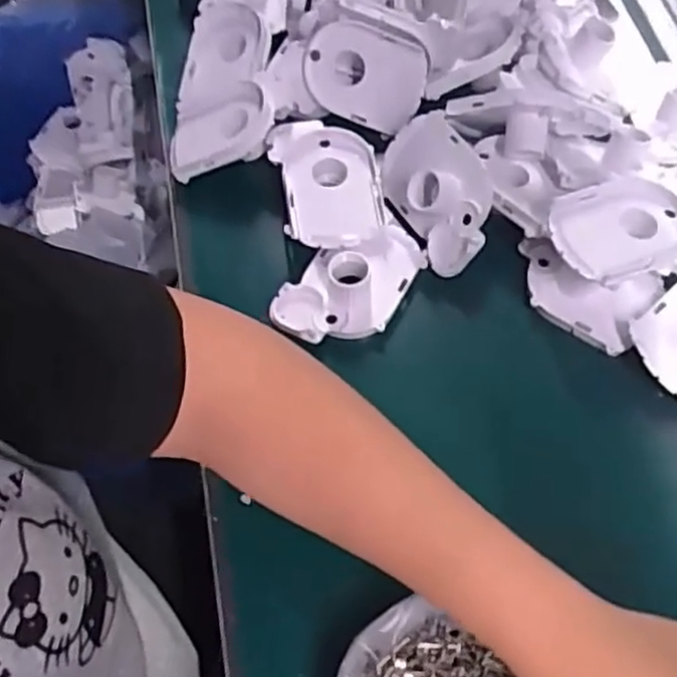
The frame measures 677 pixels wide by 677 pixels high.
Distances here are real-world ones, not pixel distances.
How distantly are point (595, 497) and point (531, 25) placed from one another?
34.2cm

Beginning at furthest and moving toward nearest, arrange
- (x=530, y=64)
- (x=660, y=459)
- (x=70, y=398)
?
(x=530, y=64), (x=660, y=459), (x=70, y=398)

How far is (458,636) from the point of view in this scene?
0.351m

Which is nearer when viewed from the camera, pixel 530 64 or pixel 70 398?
pixel 70 398

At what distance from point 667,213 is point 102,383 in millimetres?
353

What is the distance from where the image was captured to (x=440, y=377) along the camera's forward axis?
1.493 ft

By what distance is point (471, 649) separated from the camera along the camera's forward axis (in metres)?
0.348

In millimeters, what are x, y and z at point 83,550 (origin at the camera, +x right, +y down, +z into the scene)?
(-111, 93, 316)

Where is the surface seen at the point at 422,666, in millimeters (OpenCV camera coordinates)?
(41, 162, 347)

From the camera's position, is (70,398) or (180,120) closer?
(70,398)

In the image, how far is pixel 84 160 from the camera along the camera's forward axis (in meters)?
0.792

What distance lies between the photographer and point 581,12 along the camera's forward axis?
581 millimetres

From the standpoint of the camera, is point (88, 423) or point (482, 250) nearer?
point (88, 423)

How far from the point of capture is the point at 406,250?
48.5 centimetres

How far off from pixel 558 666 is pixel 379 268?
0.864ft

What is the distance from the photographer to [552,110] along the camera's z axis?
1.541 ft

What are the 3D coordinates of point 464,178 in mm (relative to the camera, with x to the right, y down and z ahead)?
(82, -104, 473)

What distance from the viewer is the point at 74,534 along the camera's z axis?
0.314 metres

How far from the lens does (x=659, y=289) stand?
18.00 inches

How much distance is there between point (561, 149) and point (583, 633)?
34.2 cm

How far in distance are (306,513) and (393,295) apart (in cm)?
17.3

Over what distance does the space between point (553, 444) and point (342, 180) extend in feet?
0.741

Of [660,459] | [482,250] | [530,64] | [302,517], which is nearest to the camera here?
[302,517]
